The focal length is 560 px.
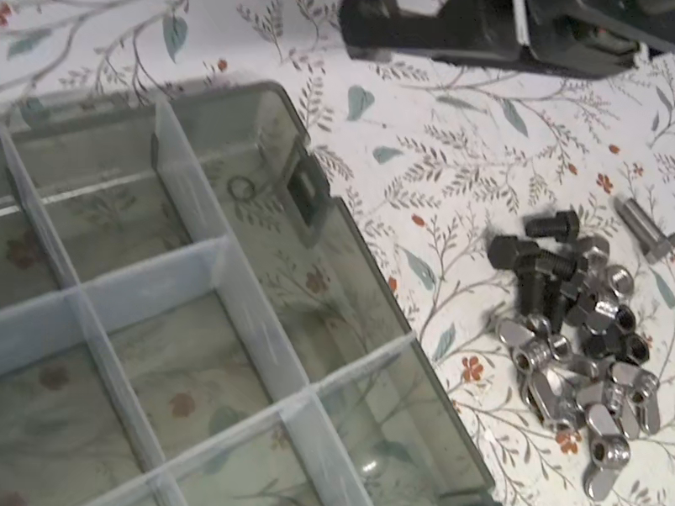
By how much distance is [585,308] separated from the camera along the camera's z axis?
360 millimetres

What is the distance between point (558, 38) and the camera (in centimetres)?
16.4

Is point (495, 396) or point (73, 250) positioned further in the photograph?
point (495, 396)

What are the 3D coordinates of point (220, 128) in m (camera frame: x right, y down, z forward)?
(-0.061, -0.061, 0.324)

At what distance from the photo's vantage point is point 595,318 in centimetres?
36.5

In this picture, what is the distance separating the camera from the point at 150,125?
11.60 inches

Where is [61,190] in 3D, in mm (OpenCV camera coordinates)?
(-135, -27, 301)

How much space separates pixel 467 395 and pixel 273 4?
27.6cm

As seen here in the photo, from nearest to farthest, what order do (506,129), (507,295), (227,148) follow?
(227,148) → (507,295) → (506,129)

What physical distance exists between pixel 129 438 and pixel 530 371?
22.7cm

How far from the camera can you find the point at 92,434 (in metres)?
0.26

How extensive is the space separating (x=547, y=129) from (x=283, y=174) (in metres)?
0.23

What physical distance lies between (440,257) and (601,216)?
0.512 feet

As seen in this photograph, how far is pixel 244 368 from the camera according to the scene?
0.29 metres

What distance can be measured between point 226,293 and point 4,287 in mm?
98

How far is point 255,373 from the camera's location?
29.5cm

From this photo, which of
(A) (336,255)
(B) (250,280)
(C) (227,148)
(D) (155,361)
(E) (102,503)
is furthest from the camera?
(C) (227,148)

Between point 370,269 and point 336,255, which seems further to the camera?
point 336,255

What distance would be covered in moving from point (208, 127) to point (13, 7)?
128 mm

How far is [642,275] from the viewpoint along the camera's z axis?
41.8cm

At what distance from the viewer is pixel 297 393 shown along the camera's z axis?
0.780ft

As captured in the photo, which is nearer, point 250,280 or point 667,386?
point 250,280

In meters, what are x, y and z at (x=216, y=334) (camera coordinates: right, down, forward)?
(-0.061, 0.041, 0.298)
